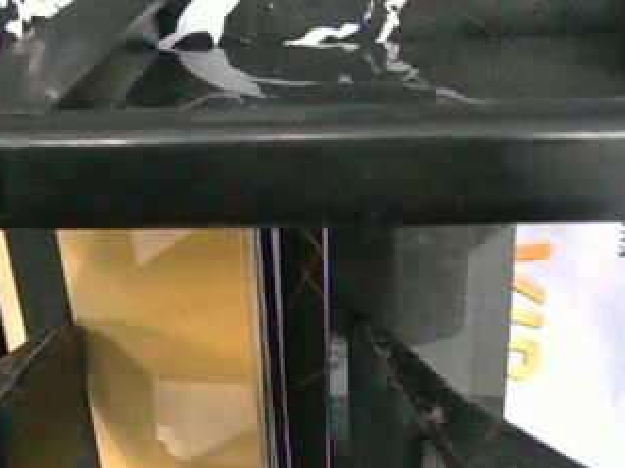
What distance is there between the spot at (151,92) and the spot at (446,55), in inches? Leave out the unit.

1.8

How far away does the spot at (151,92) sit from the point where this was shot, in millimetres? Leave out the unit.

121

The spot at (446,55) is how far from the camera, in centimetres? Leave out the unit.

13.8

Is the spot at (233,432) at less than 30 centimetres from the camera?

Yes.

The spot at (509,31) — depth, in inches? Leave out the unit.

5.9

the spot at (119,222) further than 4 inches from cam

No.

